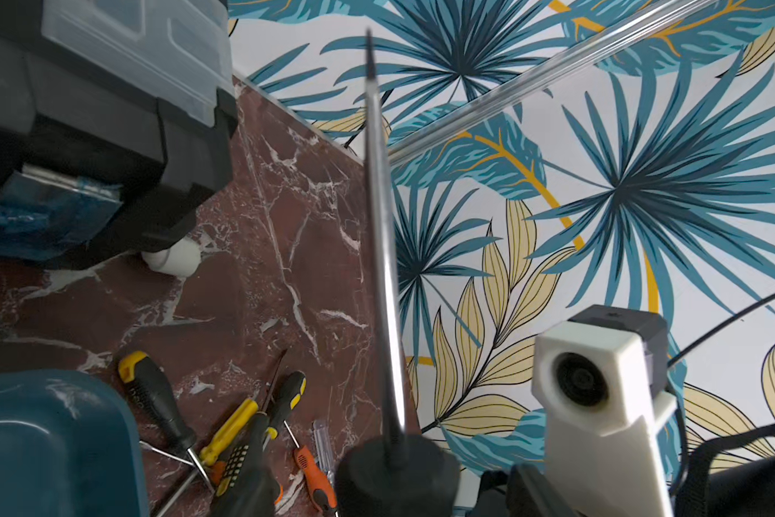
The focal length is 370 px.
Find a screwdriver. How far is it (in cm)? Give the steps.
Position in the image: (144, 379)
Endpoints: (128, 354), (213, 489)
Span in the image = sqrt((213 - 128)^2 + (489 - 354)^2) = 160 px
True span: about 13.3 cm
Depth = focal length * true span / span in the image = 370 * 13.3 / 160 = 30.8 cm
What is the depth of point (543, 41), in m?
0.68
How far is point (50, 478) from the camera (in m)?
0.24
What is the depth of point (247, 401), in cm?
38.5
